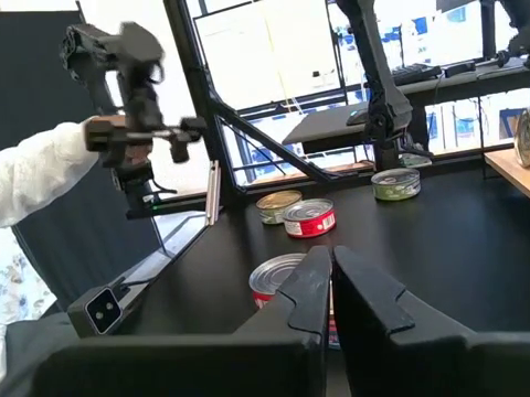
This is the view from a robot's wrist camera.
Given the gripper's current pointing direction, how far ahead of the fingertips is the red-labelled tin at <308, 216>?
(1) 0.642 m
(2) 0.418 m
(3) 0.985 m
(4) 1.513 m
2
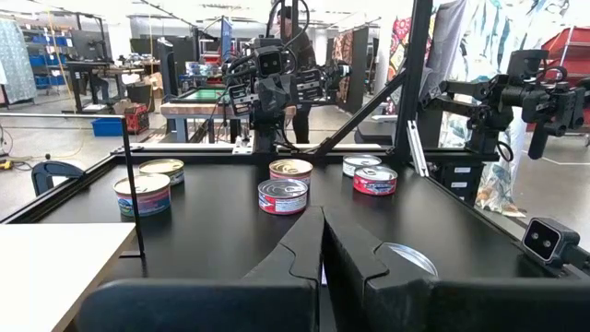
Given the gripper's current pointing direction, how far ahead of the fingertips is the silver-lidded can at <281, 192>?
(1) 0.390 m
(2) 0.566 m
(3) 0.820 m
1
